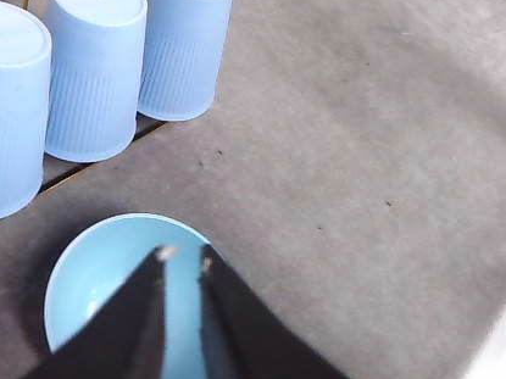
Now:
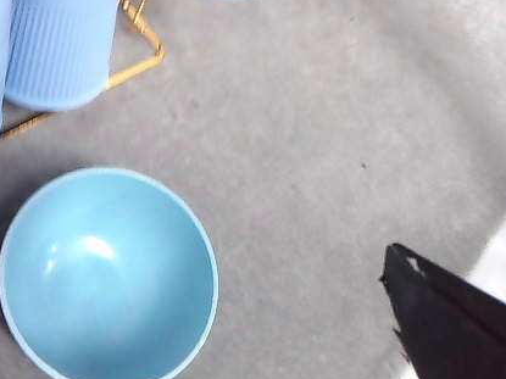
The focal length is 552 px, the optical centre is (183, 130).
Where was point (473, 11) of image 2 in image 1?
[491, 49]
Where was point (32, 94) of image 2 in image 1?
[70, 148]
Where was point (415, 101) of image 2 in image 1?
[437, 139]
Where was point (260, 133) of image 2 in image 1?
[284, 176]
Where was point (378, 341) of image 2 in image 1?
[415, 378]
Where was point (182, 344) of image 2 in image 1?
hidden
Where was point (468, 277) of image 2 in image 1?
[502, 311]
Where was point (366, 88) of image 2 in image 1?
[387, 129]
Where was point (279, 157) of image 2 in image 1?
[304, 199]
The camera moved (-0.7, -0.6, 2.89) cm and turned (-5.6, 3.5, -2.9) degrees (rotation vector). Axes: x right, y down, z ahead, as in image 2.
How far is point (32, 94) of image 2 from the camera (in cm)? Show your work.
Same point in image 1: (70, 148)
Lens distortion: small
Corrected for the turn = (70, 148) rotated by (5.6, -3.5, 2.9) degrees = (35, 87)
Parallax in y = 87 - 94 = -7 px, too small to triangulate
Estimated depth ~ 33.2 cm
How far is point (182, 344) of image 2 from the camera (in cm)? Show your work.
Same point in image 1: hidden, so can't triangulate
Estimated depth ~ 29.7 cm
